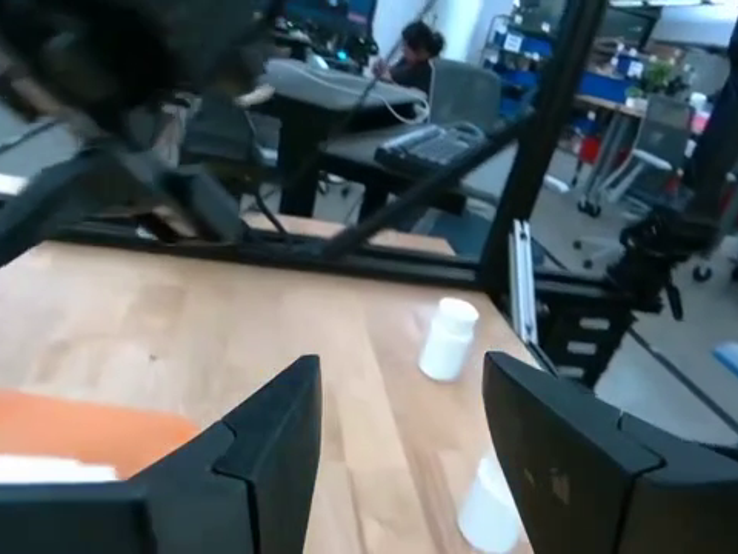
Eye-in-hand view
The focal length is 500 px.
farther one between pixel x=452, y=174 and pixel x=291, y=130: pixel x=291, y=130
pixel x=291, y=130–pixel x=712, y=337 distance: 2762 millimeters
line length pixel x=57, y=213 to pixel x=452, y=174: 474 millimeters
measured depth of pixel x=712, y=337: 2743 millimeters
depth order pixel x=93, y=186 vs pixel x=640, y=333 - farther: pixel x=640, y=333
